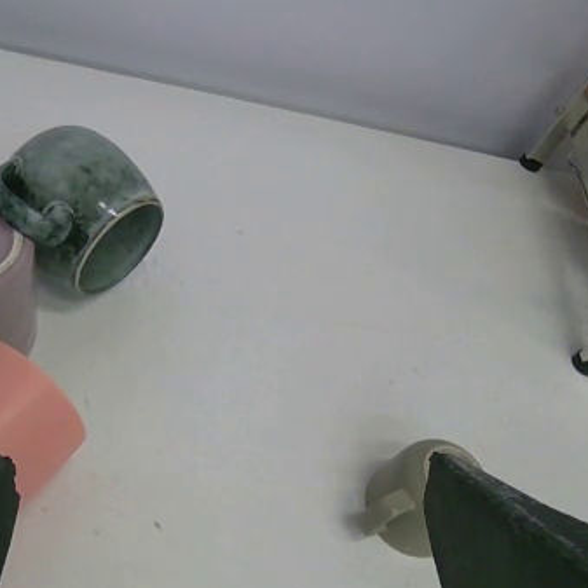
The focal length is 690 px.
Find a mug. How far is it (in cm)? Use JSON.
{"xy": [68, 191], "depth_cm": 40.0}
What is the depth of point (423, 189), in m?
0.639
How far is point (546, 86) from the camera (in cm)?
66.4
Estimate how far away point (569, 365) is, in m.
0.562
